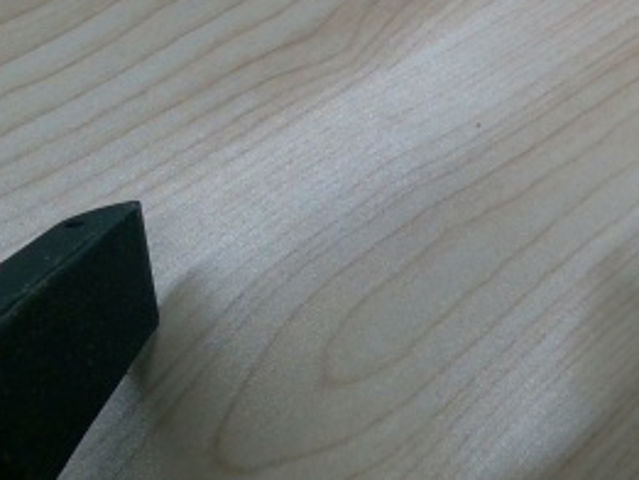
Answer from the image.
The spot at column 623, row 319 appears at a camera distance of 9.2 centimetres.
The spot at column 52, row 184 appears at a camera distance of 11.2 centimetres.
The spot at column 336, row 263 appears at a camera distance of 10.1 centimetres.
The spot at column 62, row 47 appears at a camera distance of 12.5 centimetres.
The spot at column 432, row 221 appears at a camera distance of 10.2 centimetres.
